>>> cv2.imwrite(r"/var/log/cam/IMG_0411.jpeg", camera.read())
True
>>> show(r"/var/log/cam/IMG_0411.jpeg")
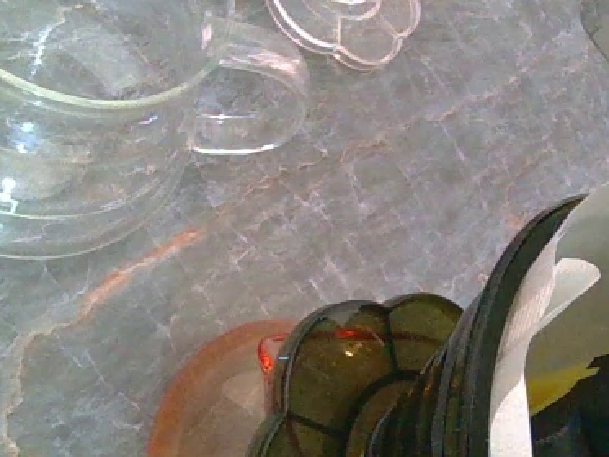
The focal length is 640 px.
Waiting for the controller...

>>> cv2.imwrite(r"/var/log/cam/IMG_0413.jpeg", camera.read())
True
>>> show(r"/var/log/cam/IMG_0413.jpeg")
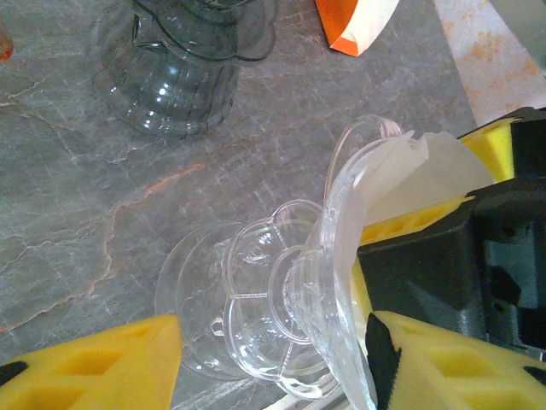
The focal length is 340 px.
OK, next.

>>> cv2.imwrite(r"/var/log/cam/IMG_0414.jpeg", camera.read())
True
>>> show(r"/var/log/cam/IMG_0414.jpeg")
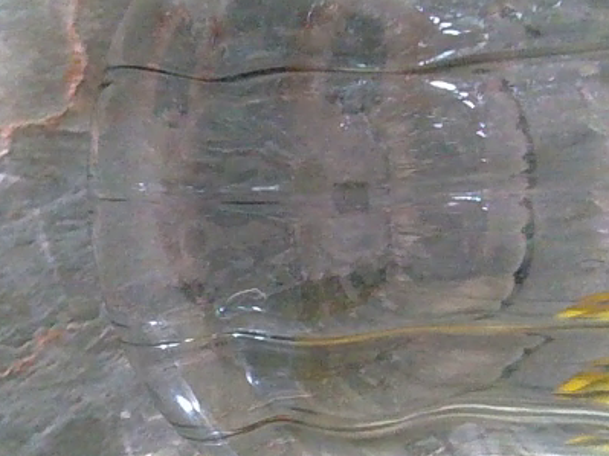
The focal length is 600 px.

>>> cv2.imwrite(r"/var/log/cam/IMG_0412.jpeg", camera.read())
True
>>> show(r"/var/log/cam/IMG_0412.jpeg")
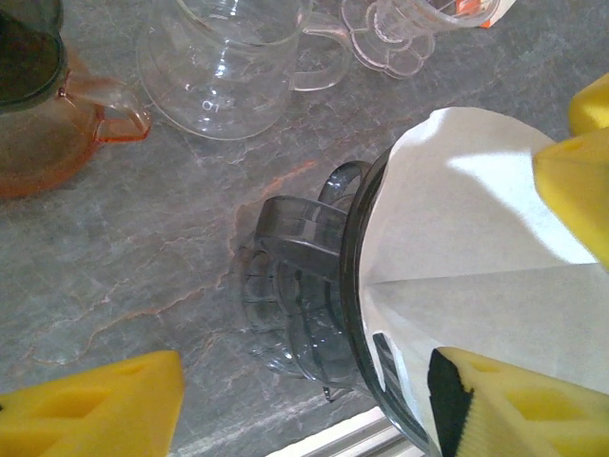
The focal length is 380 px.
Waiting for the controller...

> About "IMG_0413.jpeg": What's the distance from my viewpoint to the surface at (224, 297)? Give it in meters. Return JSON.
{"value_m": 0.252}
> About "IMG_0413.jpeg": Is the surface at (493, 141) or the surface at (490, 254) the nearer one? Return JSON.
{"value": "surface at (490, 254)"}
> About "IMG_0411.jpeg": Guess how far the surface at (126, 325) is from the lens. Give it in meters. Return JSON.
{"value_m": 0.234}
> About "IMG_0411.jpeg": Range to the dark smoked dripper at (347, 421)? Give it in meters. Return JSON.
{"value_m": 0.157}
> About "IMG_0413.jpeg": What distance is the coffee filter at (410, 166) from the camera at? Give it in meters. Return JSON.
{"value_m": 0.108}
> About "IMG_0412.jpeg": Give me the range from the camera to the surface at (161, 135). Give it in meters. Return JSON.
{"value_m": 0.256}
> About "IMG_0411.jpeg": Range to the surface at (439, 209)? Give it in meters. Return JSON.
{"value_m": 0.328}
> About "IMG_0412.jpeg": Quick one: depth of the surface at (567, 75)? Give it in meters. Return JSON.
{"value_m": 0.442}
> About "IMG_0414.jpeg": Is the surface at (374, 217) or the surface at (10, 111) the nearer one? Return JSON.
{"value": "surface at (10, 111)"}
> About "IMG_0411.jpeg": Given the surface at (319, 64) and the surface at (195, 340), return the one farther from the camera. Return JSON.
{"value": "surface at (319, 64)"}
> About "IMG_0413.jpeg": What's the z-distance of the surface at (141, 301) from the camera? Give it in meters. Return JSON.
{"value_m": 0.220}
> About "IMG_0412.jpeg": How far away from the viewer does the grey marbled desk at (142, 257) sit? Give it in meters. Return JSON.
{"value_m": 0.238}
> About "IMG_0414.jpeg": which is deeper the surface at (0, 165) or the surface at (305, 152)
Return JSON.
{"value": "surface at (305, 152)"}
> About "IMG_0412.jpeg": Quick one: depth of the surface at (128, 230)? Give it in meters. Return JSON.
{"value_m": 0.238}
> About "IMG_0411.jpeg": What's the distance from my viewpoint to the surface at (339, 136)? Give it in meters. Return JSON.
{"value_m": 0.308}
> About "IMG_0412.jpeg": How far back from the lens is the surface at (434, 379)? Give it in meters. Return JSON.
{"value_m": 0.090}
